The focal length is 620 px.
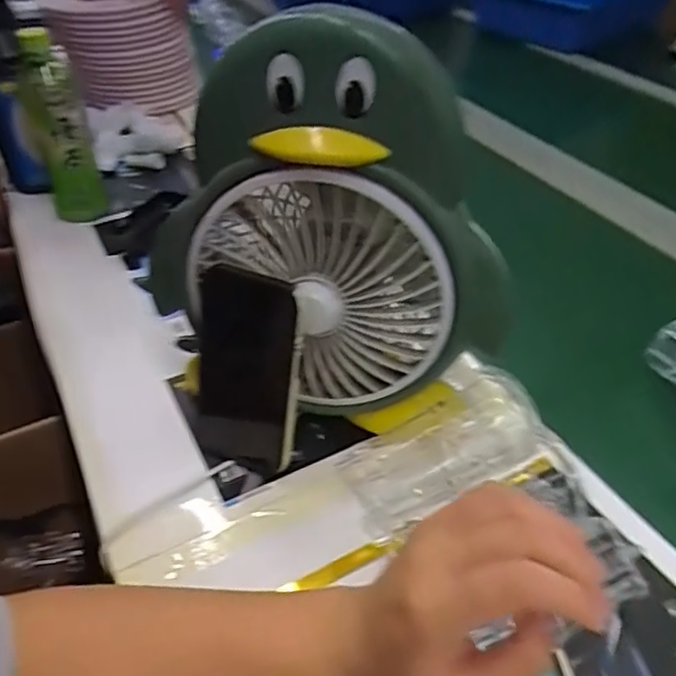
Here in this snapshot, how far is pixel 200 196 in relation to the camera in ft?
1.33

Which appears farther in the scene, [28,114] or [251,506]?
[28,114]

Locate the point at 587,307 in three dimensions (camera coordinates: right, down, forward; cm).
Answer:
(29.5, -3.6, 73.1)

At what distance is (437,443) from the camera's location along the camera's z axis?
0.43 metres

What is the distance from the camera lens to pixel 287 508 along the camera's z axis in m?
0.45

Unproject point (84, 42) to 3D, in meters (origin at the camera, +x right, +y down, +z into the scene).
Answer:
(-0.412, -0.480, 0.998)

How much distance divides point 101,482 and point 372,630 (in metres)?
0.27

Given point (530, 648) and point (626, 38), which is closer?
point (530, 648)

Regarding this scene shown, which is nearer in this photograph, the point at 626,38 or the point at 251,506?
the point at 251,506

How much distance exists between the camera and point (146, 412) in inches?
20.67

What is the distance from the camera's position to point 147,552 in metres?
0.42

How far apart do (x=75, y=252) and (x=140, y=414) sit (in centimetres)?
27.6

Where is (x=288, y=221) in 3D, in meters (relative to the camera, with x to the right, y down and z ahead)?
(-0.043, -0.102, 0.539)

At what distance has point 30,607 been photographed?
0.34 metres

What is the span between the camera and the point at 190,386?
1.755 feet

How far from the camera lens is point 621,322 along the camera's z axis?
0.74m

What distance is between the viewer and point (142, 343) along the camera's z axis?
58.8cm

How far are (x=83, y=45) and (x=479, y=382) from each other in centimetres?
90.9

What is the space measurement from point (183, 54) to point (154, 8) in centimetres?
11.3

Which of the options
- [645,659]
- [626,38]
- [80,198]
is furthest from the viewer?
[626,38]

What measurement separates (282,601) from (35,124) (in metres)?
0.60

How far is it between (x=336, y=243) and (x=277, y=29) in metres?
0.13

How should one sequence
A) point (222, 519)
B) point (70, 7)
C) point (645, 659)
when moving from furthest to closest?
point (70, 7)
point (222, 519)
point (645, 659)
